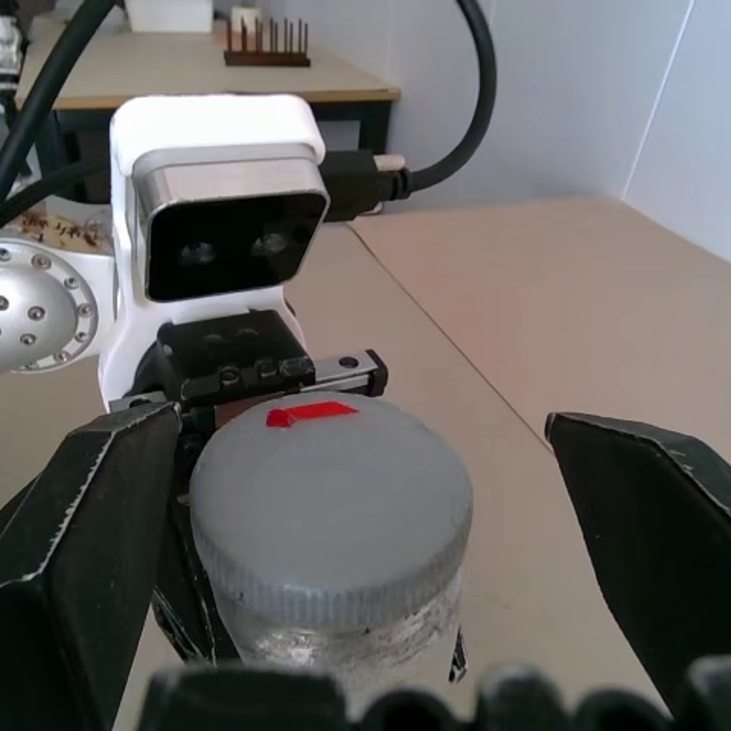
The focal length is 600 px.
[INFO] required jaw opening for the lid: 43 mm
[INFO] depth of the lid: 91 mm
